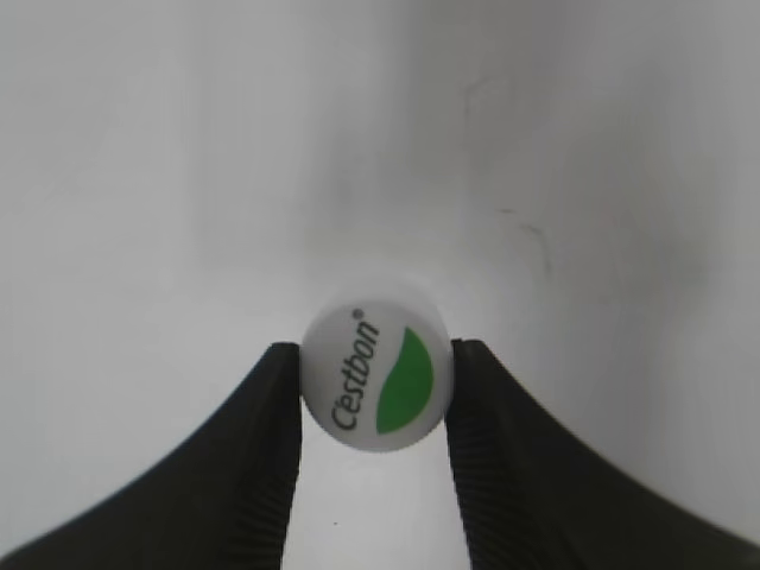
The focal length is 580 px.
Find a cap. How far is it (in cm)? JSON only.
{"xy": [377, 378], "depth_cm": 11.0}
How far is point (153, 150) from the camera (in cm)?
17.4
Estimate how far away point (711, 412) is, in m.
0.172
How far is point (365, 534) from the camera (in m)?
0.189
